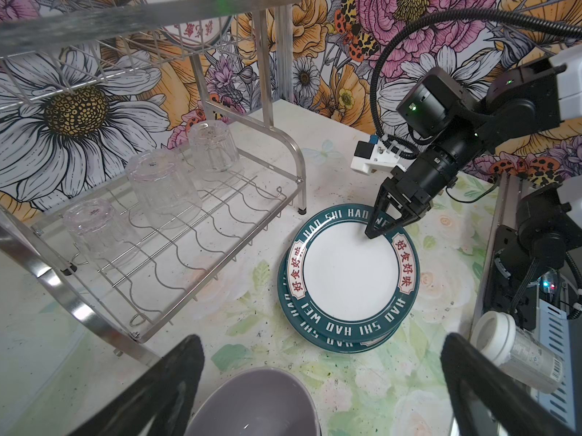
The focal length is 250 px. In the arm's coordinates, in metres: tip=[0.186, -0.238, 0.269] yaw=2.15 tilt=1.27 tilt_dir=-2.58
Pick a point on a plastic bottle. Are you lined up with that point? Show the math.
Plastic bottle: pixel (519, 355)
Where the gripper would land if lowered straight down: (310, 425)
Error right in the image ≈ 0.250 m
Error up in the image ≈ 0.065 m
Image right, in the arm's axes = (cos(yaw), sin(yaw)) = (cos(2.15), sin(2.15)) = (-0.547, 0.837)
Image up, in the arm's axes = (-sin(yaw), cos(yaw)) = (-0.837, -0.547)
Move = error right × image right + error up × image up = 0.250 × (-0.547, 0.837) + 0.065 × (-0.837, -0.547) = (-0.191, 0.174) m
Goal = tip + move = (0.186, -0.238) + (-0.191, 0.174) = (-0.005, -0.064) m
Length of the move = √((-0.191)² + 0.174²) = 0.258 m
Lined up (within 0.02 m)? 0.258 ≥ 0.02, so no
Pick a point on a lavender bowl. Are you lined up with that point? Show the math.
Lavender bowl: pixel (256, 404)
Where the gripper would land if lowered straight down: (310, 425)
Error right in the image ≈ -0.056 m
Error up in the image ≈ 0.021 m
Image right, in the arm's axes = (cos(yaw), sin(yaw)) = (cos(2.15), sin(2.15)) = (-0.547, 0.837)
Image up, in the arm's axes = (-sin(yaw), cos(yaw)) = (-0.837, -0.547)
Move = error right × image right + error up × image up = -0.056 × (-0.547, 0.837) + 0.021 × (-0.837, -0.547) = (0.013, -0.058) m
Goal = tip + move = (0.186, -0.238) + (0.013, -0.058) = (0.199, -0.296) m
Length of the move = √(0.013² + (-0.058)²) = 0.059 m
Lined up (within 0.02 m)? 0.059 ≥ 0.02, so no
